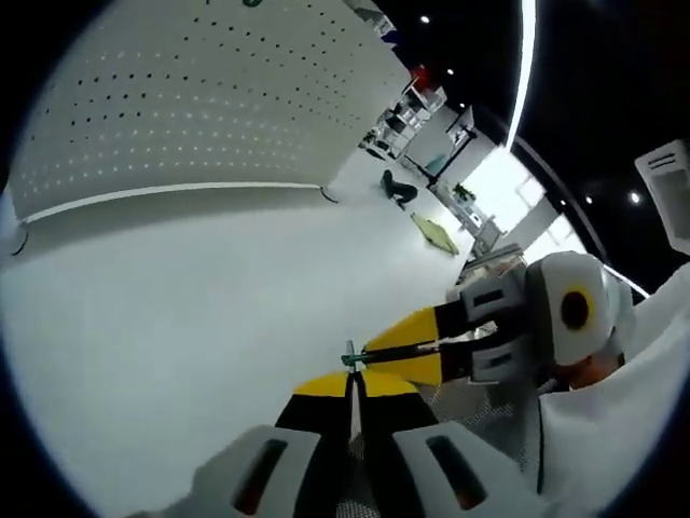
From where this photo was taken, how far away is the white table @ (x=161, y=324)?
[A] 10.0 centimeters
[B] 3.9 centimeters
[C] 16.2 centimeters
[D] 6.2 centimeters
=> [C] 16.2 centimeters
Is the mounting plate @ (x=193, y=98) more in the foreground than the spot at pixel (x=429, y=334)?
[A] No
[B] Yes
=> [A] No
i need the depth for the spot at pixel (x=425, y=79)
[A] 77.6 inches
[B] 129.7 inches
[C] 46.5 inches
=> [B] 129.7 inches
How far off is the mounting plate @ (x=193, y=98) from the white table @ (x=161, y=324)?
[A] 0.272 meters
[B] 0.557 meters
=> [A] 0.272 meters
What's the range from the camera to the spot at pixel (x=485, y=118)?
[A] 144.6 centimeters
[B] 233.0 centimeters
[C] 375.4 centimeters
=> [C] 375.4 centimeters
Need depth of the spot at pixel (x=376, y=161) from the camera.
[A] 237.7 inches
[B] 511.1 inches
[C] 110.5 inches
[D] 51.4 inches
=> [D] 51.4 inches
